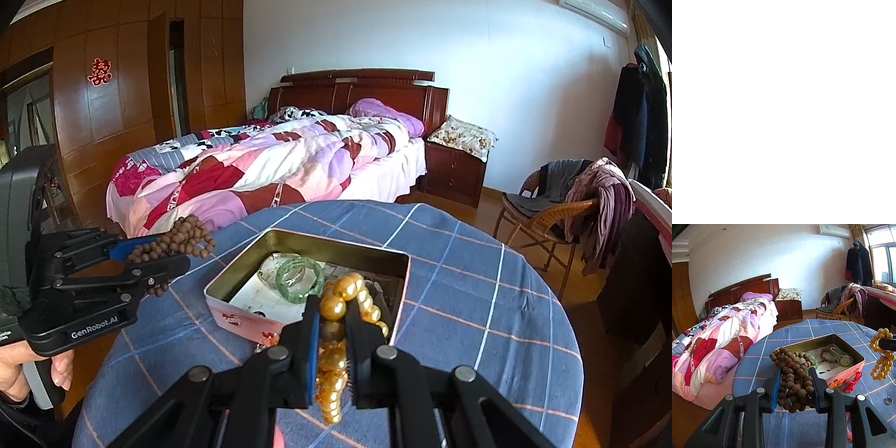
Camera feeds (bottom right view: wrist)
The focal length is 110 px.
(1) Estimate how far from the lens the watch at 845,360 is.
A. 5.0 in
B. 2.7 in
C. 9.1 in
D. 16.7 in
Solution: C. 9.1 in
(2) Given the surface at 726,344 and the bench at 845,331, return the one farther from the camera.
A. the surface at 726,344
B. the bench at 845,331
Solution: A. the surface at 726,344
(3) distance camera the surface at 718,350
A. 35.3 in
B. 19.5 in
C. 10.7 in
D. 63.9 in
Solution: B. 19.5 in
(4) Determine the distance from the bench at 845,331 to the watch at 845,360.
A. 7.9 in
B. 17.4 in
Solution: A. 7.9 in
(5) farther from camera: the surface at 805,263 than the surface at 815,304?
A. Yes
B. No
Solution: B. No
